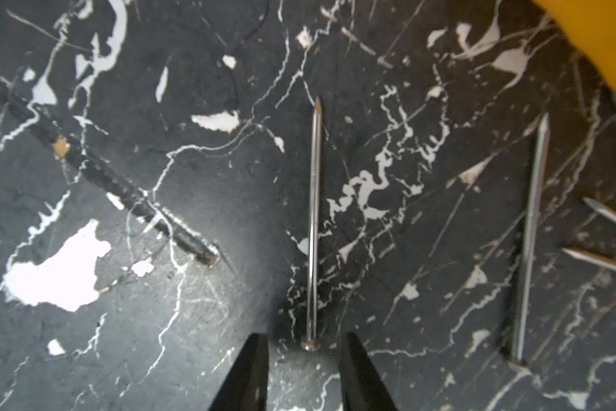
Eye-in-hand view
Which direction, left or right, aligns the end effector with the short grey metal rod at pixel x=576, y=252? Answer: Right
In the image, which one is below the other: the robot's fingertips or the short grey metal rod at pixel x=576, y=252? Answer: The robot's fingertips
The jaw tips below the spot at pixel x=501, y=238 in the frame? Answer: Yes
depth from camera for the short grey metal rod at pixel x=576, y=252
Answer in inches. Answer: 3.8 inches
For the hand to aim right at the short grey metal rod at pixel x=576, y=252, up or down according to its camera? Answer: Up
